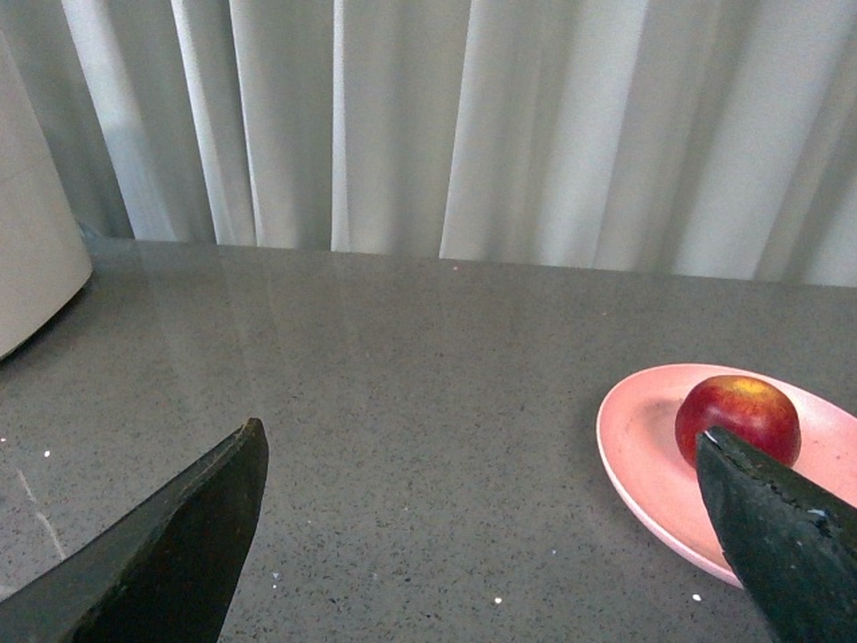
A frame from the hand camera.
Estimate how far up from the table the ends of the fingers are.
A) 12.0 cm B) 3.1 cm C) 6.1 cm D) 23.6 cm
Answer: D)
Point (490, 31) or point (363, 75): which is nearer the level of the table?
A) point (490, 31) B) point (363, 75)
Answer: B)
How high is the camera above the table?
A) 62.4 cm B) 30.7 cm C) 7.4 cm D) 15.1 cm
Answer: B)
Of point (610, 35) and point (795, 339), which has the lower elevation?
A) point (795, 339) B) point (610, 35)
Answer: A)
